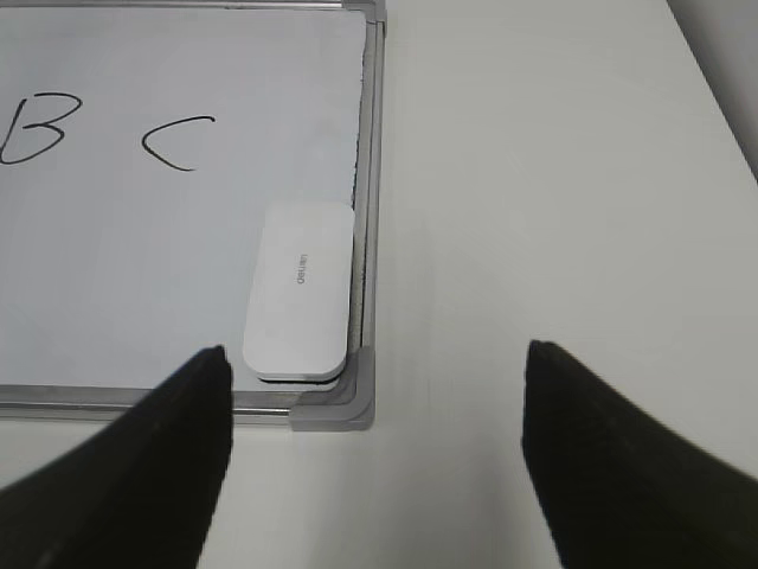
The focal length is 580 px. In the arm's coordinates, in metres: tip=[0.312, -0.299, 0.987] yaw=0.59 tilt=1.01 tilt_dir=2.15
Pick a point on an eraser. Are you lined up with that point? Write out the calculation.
Eraser: at (302, 291)
Going straight down, the gripper lands at: (361, 540)
Gap right in the picture ≈ -0.037 m
Gap up in the picture ≈ 0.138 m
Picture right, in the arm's axes = (cos(yaw), sin(yaw)) = (cos(0.59), sin(0.59)) = (0.831, 0.556)
Picture up, in the arm's axes = (-sin(yaw), cos(yaw)) = (-0.556, 0.831)
Move = gap right * picture right + gap up * picture up = -0.037 * (0.831, 0.556) + 0.138 * (-0.556, 0.831) = (-0.107, 0.094) m
Goal = tip + move = (0.312, -0.299) + (-0.107, 0.094) = (0.205, -0.205) m
Distance to move = sqrt((-0.107)^2 + 0.094^2) = 0.142 m
Lined up (within 0.02 m)? 0.142 >= 0.02, so no
